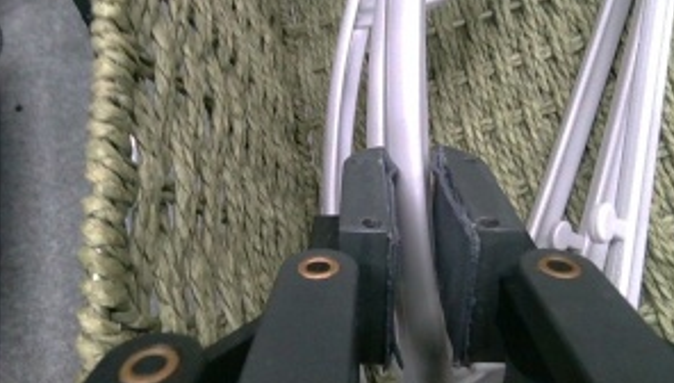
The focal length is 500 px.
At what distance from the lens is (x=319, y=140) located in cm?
21.1

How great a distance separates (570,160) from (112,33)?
0.496 ft

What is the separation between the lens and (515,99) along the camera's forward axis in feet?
0.62

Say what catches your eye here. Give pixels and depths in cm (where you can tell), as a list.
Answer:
- hanger (408, 60)
- woven wall (137, 117): 10.6 cm

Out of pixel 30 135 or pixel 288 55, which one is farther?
pixel 30 135

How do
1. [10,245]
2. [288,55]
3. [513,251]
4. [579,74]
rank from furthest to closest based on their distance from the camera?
1. [10,245]
2. [288,55]
3. [579,74]
4. [513,251]

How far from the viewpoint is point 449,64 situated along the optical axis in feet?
0.66

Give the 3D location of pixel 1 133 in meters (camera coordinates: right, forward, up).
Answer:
(-0.744, 1.121, 0.130)

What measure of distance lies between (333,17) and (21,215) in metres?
1.05

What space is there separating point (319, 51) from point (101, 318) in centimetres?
16.8

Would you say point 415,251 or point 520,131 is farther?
point 520,131

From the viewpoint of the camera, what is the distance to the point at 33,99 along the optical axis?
44.19 inches

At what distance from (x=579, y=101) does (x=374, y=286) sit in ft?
0.45

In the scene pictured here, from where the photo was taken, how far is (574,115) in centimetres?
17.7

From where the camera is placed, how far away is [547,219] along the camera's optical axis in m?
0.17

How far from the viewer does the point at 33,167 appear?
1069 mm

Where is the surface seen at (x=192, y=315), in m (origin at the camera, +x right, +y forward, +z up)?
(-0.029, 0.103, -0.025)

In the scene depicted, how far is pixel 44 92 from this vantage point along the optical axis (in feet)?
3.67
